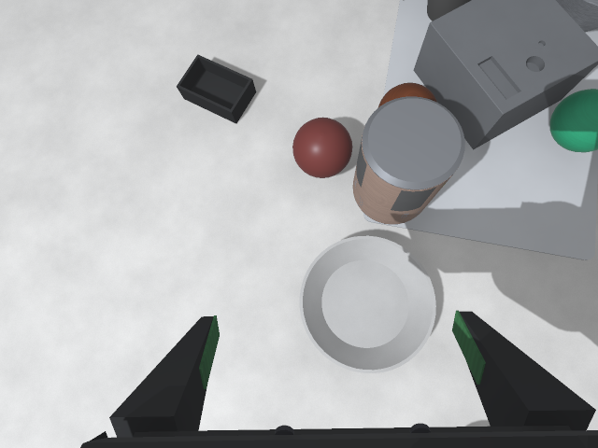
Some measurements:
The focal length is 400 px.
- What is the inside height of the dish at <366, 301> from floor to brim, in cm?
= 1.8
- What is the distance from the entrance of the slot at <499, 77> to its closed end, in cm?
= 0.4
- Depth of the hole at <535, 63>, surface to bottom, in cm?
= 0.9
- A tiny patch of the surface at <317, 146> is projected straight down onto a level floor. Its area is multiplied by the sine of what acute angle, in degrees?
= 67
